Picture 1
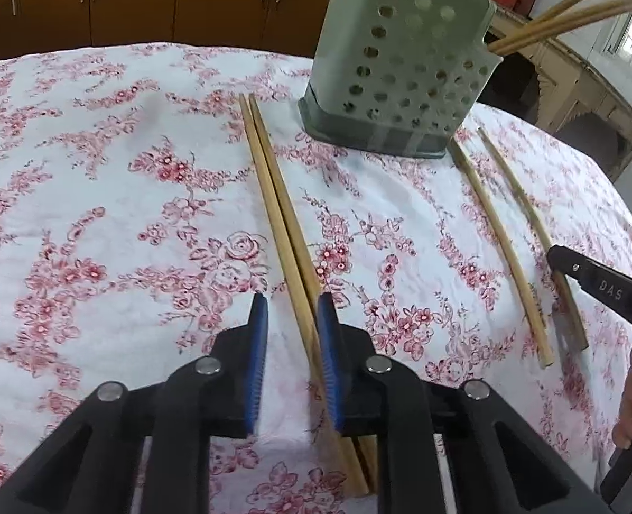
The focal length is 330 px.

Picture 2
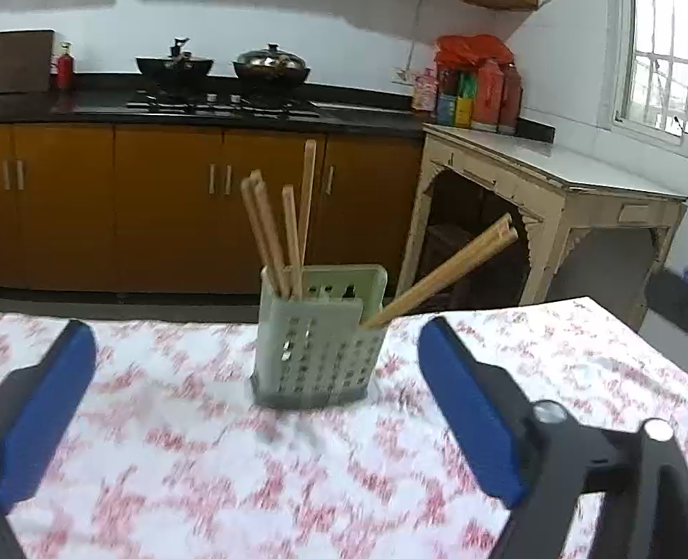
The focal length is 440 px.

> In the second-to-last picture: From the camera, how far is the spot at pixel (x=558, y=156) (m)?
0.416 metres
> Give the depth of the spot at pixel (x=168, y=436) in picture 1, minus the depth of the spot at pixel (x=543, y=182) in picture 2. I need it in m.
-1.014 metres
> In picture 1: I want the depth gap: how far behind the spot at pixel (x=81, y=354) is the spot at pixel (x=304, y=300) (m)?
0.044 metres
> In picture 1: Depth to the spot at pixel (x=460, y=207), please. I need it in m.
0.228 metres
